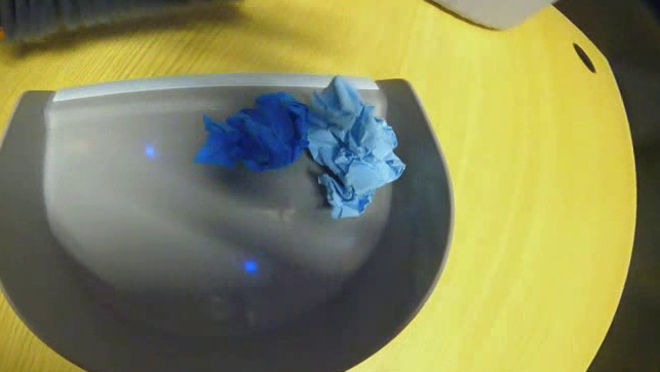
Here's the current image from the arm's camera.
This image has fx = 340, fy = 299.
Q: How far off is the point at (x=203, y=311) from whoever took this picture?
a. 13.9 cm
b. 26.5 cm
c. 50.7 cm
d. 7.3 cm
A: a
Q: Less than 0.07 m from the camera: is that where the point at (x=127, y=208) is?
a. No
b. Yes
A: a
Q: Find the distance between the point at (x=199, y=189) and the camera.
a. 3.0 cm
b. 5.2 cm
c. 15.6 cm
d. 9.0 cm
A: c
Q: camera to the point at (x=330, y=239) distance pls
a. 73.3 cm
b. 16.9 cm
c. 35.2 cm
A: b
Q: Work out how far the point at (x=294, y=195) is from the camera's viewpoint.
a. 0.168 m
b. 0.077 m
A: a
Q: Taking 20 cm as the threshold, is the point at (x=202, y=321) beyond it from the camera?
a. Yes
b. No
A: b
